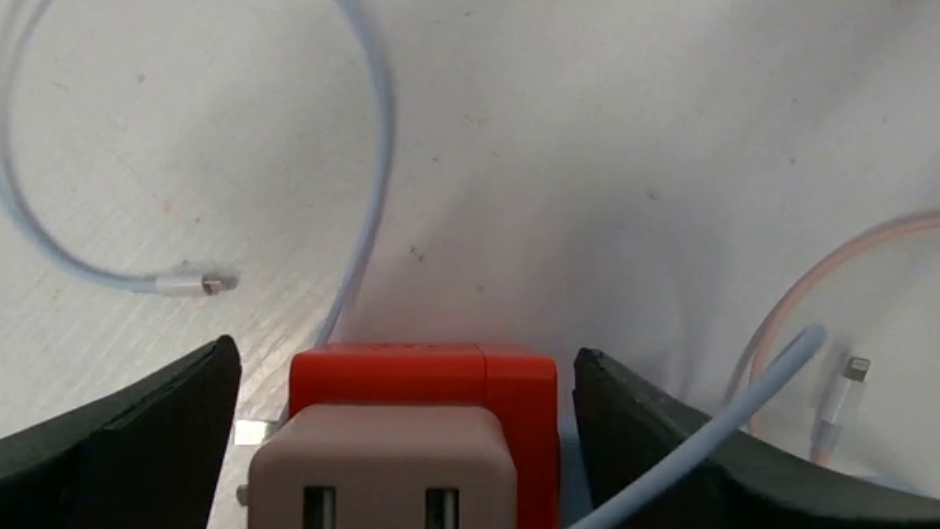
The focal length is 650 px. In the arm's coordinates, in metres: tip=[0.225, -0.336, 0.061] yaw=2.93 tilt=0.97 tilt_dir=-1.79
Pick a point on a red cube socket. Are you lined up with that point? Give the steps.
Red cube socket: pixel (506, 379)
Spot straight below the gripper: (406, 360)
Offset right in the picture ≈ 0.022 m
Offset up in the picture ≈ -0.003 m
Picture right, in the arm's axes = (cos(yaw), sin(yaw)) = (cos(2.93), sin(2.93)) = (-0.978, 0.210)
Picture up, in the arm's axes = (-sin(yaw), cos(yaw)) = (-0.210, -0.978)
Move = offset right × picture right + offset up × picture up = 0.022 × (-0.978, 0.210) + (-0.003) × (-0.210, -0.978) = (-0.021, 0.008) m
Target = tip + move = (0.225, -0.336) + (-0.021, 0.008) = (0.204, -0.328) m
Length of the move = √((-0.021)² + 0.008²) = 0.022 m
Lined up (within 0.02 m)? 0.022 ≥ 0.02, so no
